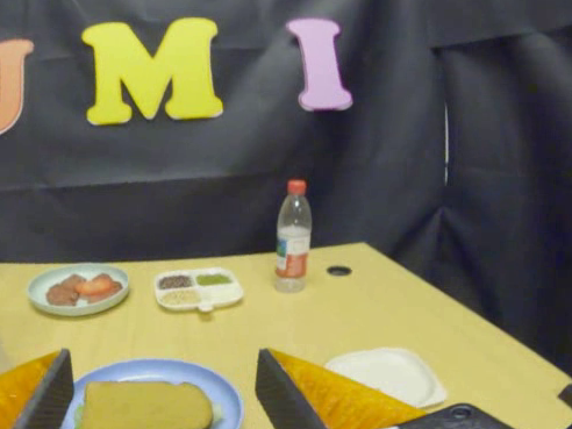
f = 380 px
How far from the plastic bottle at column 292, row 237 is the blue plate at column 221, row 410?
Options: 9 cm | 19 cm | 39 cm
39 cm
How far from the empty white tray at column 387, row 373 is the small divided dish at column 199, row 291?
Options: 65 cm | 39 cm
39 cm
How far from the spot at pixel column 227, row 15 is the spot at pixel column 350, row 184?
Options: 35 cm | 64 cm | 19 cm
64 cm
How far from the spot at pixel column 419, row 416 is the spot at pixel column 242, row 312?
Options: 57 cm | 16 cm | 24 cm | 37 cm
57 cm
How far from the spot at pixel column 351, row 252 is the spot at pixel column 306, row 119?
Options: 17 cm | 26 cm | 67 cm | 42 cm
42 cm
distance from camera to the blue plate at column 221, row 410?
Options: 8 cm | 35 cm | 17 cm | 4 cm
35 cm
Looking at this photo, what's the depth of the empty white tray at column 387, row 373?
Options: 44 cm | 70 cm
44 cm
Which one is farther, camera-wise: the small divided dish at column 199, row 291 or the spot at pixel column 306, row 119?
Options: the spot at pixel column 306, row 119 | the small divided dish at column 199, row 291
the spot at pixel column 306, row 119
